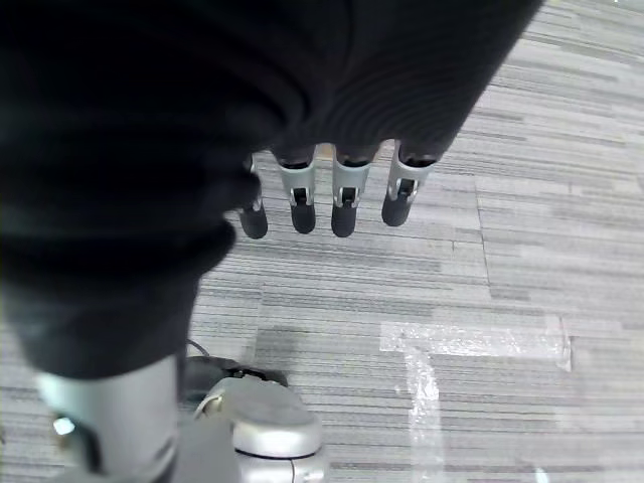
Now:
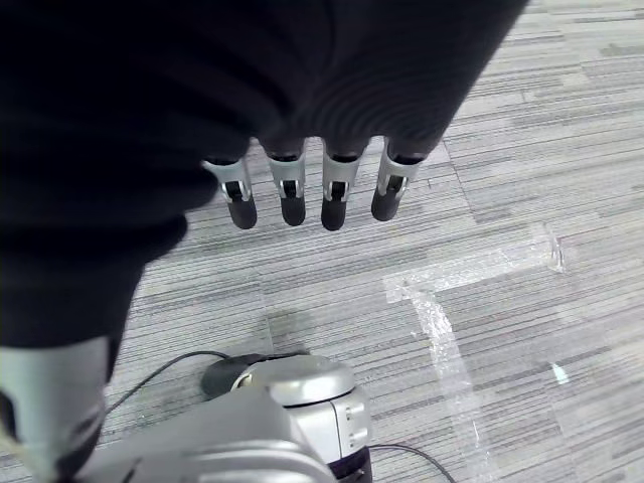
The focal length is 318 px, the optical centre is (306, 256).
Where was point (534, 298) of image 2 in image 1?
[533, 391]
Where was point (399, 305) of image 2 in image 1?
[391, 356]
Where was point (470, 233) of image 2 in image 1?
[482, 306]
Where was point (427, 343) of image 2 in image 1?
[408, 404]
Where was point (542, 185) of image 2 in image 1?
[569, 279]
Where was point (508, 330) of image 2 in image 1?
[498, 417]
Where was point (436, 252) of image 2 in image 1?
[442, 313]
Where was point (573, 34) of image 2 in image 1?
[633, 143]
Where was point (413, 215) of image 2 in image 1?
[428, 271]
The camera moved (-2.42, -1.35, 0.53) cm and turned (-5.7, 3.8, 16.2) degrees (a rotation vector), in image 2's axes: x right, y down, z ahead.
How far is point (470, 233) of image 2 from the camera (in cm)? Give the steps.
Match in image 1: (482, 306)
Lens distortion: small
Without the rotation = (482, 306) rotated by (5.7, -3.8, -16.2) degrees = (457, 227)
Parallax in x = 457 − 470 = -13 px
Pixels from centre = 457 − 306 = 151 px
Depth = (focal length × move right − pixels from centre × move ahead) / parallax = (318 × (-2.42) − 151 × 0.53) / (-13) = (-769.56 − 80.03) / (-13) = -849.59 / (-13) = 65.4 cm
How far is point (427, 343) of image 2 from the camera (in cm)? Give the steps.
Match in image 1: (408, 404)
Lens distortion: small
Without the rotation = (408, 404) rotated by (5.7, -3.8, -16.2) degrees = (413, 336)
Parallax in x = 413 − 427 = -14 px
Pixels from centre = 413 − 306 = 107 px
Depth = (focal length × move right − pixels from centre × move ahead) / parallax = (318 × (-2.42) − 107 × 0.53) / (-14) = (-769.56 − 56.71) / (-14) = -826.27 / (-14) = 59.0 cm
